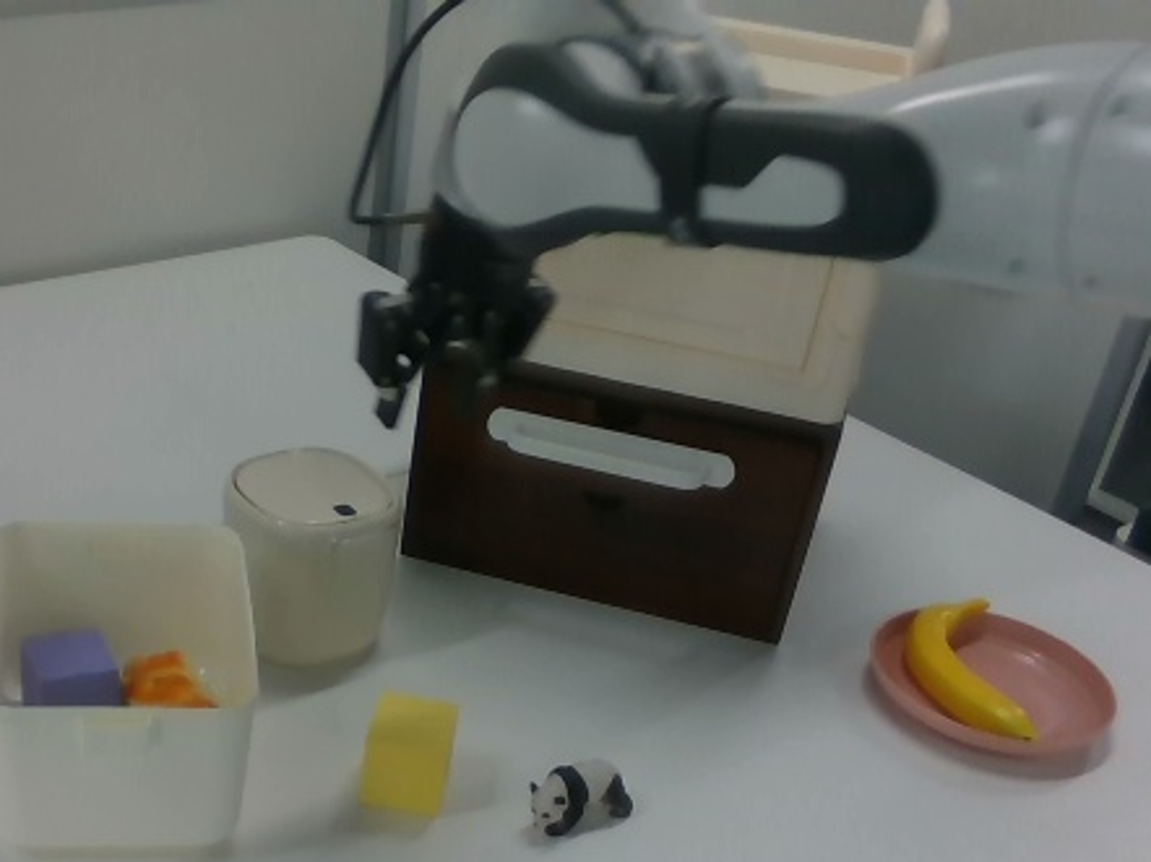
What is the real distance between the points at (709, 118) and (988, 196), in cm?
12.4
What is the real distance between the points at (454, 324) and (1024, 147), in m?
0.414
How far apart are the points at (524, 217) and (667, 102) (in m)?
0.092
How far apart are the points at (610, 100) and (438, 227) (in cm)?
23.1
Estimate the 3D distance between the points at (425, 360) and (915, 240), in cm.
39.5
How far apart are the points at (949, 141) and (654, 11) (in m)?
0.218
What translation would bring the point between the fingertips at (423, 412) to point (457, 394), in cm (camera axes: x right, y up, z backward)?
2.4, 1.4, -1.2
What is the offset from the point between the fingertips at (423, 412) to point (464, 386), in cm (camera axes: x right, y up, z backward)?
2.9, 1.8, -0.2
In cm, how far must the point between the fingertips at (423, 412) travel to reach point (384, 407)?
4.4
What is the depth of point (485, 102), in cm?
77.3
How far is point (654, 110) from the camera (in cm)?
72.1
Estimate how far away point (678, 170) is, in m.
0.719
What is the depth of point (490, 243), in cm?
94.5
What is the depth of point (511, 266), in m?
0.959
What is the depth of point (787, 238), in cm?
70.0
